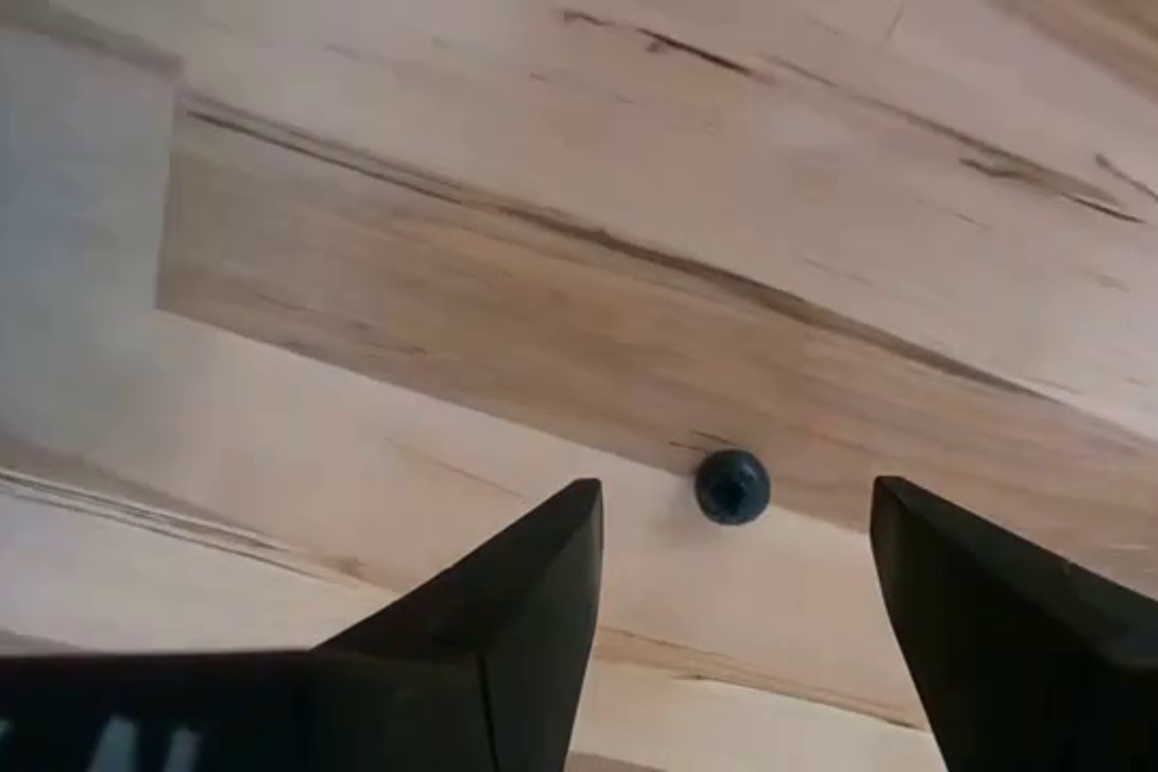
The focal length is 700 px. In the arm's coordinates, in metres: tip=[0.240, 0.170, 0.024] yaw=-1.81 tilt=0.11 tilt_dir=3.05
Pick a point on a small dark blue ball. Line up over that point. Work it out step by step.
Small dark blue ball: at (732, 490)
Where the gripper would land: (729, 397)
Offset right in the picture: about 0.000 m
Offset up in the picture: about -0.017 m
Picture right, in the arm's axes = (cos(yaw), sin(yaw)) = (cos(-1.81), sin(-1.81)) = (-0.237, -0.972)
Picture up, in the arm's axes = (-sin(yaw), cos(yaw)) = (0.972, -0.237)
Move = offset right * picture right + offset up * picture up = 0.000 * (-0.237, -0.972) + (-0.017) * (0.972, -0.237) = (-0.017, 0.004) m
Goal = tip + move = (0.240, 0.170) + (-0.017, 0.004) = (0.223, 0.174) m
Length of the move = sqrt((-0.017)^2 + 0.004^2) = 0.017 m
Lined up already (within 0.02 m)? 0.017 < 0.02, so yes
